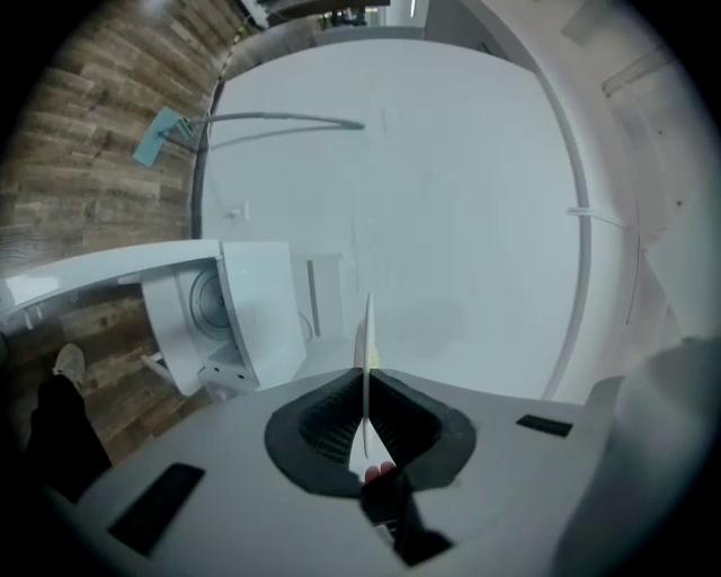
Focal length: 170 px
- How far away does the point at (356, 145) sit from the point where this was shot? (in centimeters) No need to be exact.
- Roughly 54 cm from the viewpoint.
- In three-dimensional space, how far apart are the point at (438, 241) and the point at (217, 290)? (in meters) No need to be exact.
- Around 0.76 m.
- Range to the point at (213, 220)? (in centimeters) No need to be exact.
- 63 cm from the camera.
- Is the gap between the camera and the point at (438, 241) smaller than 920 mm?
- yes
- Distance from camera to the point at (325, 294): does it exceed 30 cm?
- yes
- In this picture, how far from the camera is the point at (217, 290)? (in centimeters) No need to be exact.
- The camera is 44 cm from the point at (217, 290).
